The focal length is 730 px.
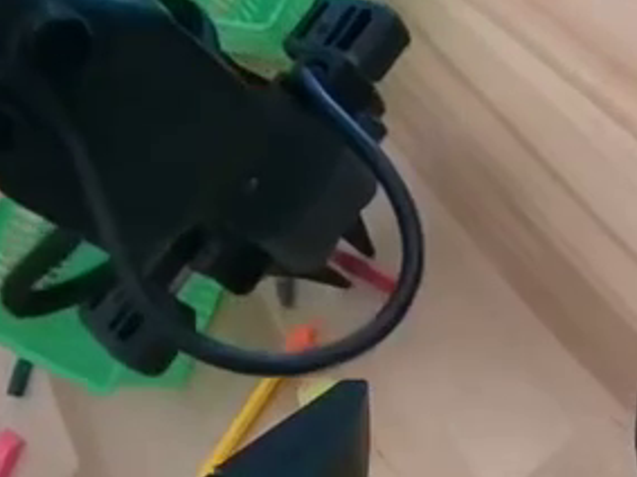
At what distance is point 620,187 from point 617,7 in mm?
100

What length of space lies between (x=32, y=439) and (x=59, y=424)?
2.2cm

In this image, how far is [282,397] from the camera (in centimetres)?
37.4

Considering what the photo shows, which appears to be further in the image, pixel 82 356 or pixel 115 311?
pixel 82 356

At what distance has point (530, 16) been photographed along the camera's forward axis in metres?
0.38

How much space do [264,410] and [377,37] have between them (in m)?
0.19

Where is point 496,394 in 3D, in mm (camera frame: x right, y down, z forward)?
(79, 70, 315)

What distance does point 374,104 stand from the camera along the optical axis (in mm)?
309

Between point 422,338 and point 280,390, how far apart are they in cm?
8.1

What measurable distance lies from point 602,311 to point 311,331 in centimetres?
14.7

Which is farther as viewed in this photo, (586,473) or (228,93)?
(586,473)

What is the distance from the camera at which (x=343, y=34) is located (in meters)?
0.31

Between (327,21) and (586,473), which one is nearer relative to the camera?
(586,473)

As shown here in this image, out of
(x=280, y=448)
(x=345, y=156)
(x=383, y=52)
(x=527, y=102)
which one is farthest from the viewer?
(x=527, y=102)

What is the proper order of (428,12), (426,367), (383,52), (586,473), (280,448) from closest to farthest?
(280,448) → (586,473) → (383,52) → (426,367) → (428,12)

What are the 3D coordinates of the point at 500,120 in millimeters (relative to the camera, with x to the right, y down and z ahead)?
(93, -60, 366)

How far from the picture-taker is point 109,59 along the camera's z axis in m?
0.18

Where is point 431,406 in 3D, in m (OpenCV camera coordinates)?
(0.052, 0.077, 0.329)

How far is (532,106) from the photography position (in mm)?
359

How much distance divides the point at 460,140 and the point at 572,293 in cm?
10.5

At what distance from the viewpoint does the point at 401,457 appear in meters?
0.33

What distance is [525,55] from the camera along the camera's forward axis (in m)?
0.37

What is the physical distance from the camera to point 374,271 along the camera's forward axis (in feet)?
1.21
